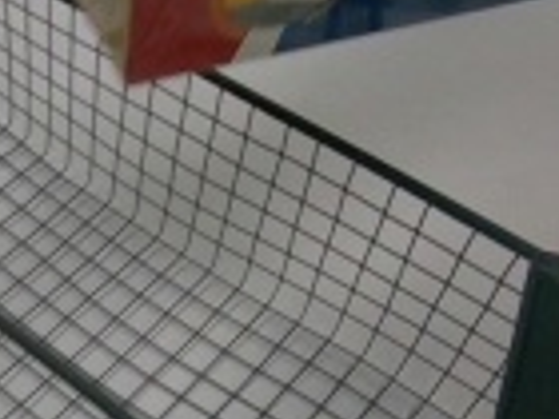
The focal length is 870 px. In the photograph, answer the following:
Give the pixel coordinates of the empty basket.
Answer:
(97, 409)

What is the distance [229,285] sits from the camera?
34.3cm

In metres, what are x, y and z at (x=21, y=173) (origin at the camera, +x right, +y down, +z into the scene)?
(-0.110, -0.017, 0.364)

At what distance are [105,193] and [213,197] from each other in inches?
1.79

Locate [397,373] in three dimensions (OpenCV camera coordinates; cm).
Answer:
(4.1, 6.0, 33.0)

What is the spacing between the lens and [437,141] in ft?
1.369

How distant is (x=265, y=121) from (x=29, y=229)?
122mm

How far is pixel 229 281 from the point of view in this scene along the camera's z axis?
346 mm

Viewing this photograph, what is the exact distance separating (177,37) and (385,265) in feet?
0.620

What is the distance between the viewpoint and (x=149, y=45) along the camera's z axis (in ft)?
0.641

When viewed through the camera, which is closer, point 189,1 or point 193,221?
point 189,1

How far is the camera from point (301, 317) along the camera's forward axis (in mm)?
339

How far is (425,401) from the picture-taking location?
32.3 cm

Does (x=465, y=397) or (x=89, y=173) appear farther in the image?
(x=89, y=173)

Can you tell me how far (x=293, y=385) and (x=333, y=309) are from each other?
38 millimetres

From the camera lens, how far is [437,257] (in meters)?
0.373

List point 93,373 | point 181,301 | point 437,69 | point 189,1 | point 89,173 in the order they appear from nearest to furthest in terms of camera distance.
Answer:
1. point 189,1
2. point 93,373
3. point 181,301
4. point 89,173
5. point 437,69

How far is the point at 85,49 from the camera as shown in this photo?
0.428m
